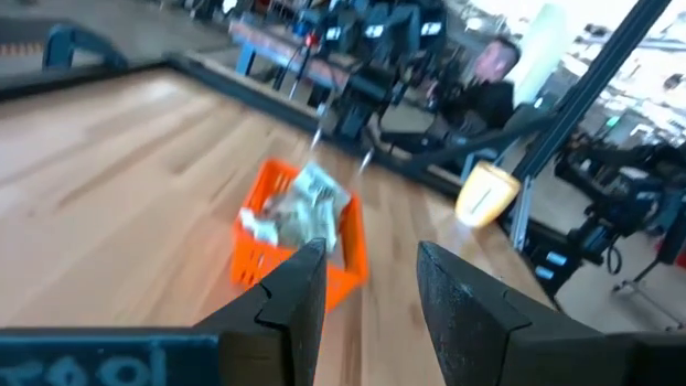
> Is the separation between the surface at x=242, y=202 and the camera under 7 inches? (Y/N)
N
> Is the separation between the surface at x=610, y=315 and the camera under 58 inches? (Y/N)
N
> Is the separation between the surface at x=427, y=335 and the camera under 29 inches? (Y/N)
Y
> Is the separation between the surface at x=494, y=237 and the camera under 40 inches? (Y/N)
Y
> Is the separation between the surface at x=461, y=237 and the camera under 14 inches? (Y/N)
N
